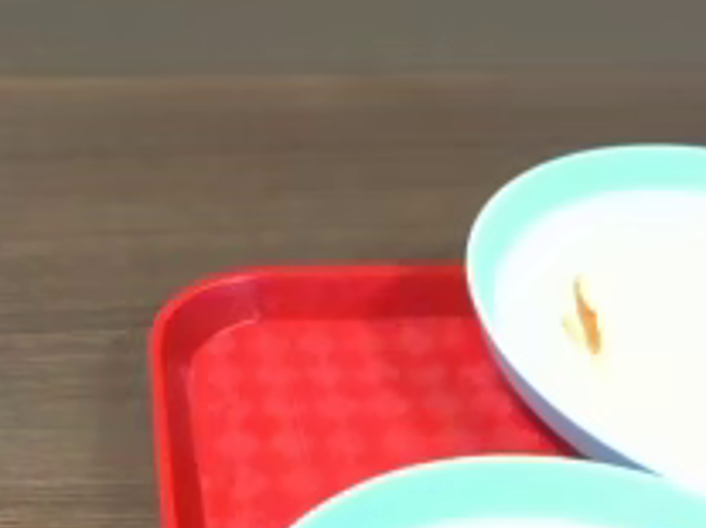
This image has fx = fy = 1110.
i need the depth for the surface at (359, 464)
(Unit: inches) 14 in
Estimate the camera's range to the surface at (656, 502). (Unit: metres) 0.34 m
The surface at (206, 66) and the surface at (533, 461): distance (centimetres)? 35 cm
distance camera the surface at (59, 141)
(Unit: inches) 21 in
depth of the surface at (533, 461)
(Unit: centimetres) 34 cm
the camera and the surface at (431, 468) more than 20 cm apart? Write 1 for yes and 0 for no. 1
